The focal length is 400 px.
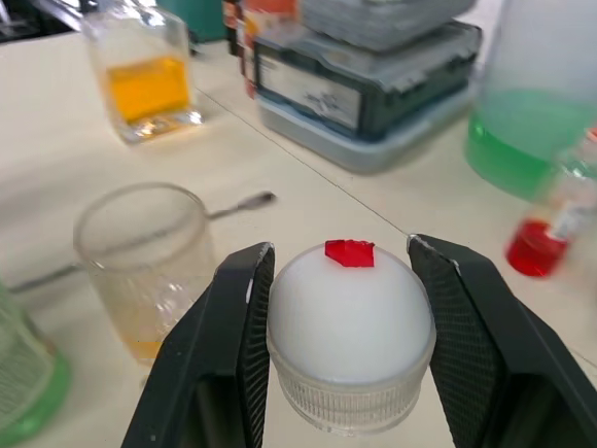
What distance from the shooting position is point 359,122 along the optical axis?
378 millimetres

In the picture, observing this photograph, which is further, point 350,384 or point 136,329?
point 136,329

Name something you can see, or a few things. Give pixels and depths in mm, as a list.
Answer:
- small round white screw cap (352, 324): 78 mm

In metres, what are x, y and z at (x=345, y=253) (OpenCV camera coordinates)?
(0.010, 0.007, 0.089)

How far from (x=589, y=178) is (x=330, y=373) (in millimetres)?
259

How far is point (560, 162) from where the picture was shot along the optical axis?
0.883ft

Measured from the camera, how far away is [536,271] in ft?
0.984

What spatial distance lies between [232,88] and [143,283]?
41.0 centimetres

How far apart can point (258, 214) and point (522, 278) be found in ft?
0.713

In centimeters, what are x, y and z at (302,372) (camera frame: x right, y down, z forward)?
(0.1, 2.8, 7.7)

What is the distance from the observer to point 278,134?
45.8cm

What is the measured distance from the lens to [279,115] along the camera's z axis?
43.4cm

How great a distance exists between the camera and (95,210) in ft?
0.713

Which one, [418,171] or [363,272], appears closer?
[363,272]

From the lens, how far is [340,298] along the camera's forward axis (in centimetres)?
8.2

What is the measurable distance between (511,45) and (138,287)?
1.160 ft

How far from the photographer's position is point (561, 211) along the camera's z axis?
0.268m

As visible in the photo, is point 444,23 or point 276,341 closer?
point 276,341
